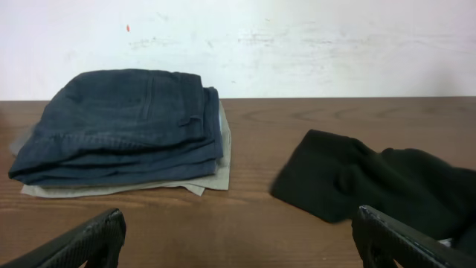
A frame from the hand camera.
> Would a gripper starting at the right edge of the image have less or more risk of hitting the dark cloth at x=126, y=131 than one at the left edge? Format: JSON
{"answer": "less"}
> If the arm reached for the image centre instead of the dark cloth at x=126, y=131, which way would it need to shift to reach the dark cloth at x=126, y=131, right or left? Format: JSON
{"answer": "left"}
